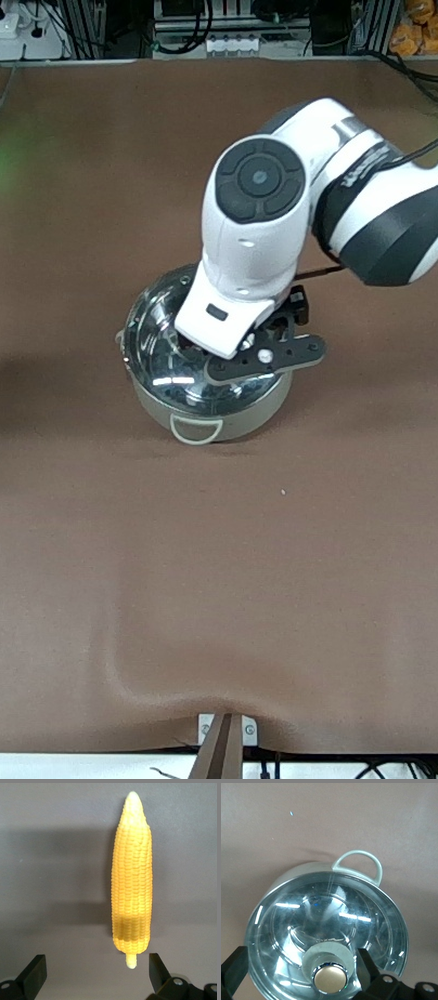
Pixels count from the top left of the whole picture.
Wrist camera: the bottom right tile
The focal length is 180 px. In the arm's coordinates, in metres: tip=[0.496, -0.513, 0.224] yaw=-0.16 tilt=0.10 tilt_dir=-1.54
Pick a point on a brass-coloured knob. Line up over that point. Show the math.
Brass-coloured knob: at (329, 979)
Spot straight below the gripper: (307, 897)
Gap right in the picture: about 0.026 m
Gap up in the picture: about -0.050 m
Picture right, in the arm's axes = (cos(yaw), sin(yaw)) = (cos(-0.16), sin(-0.16)) = (0.987, -0.159)
Picture up, in the arm's axes = (-sin(yaw), cos(yaw)) = (0.159, 0.987)
Move = gap right * picture right + gap up * picture up = 0.026 * (0.987, -0.159) + (-0.050) * (0.159, 0.987) = (0.018, -0.053) m
New position = tip + move = (0.496, -0.513) + (0.018, -0.053) = (0.514, -0.566) m
Length of the move = sqrt(0.018^2 + (-0.053)^2) = 0.056 m
Lined up already (within 0.02 m)? 0.056 >= 0.02, so no
